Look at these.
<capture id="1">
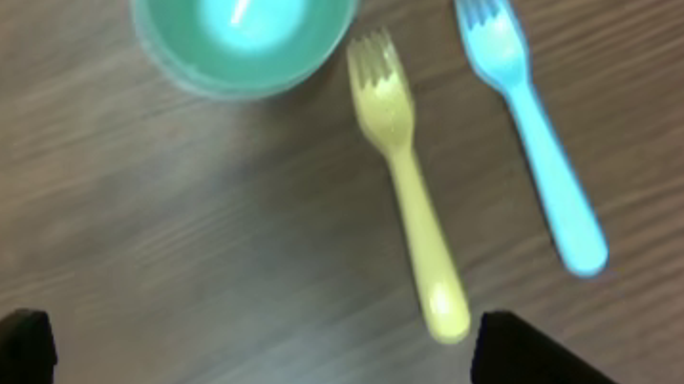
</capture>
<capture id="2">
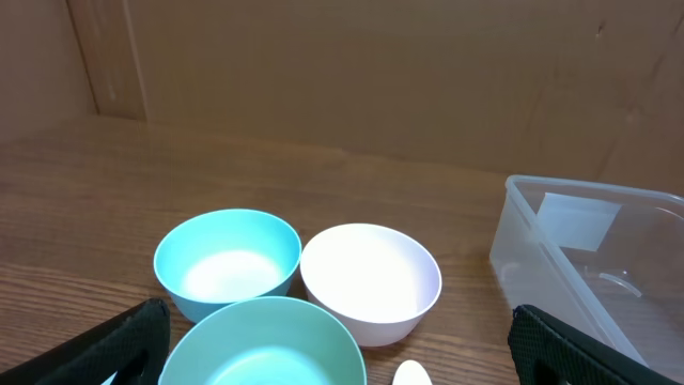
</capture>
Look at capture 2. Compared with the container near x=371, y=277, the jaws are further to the left in the image.
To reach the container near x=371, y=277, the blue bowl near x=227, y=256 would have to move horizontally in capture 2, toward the right.
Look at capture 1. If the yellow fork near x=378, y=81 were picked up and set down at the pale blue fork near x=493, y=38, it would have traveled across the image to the right.
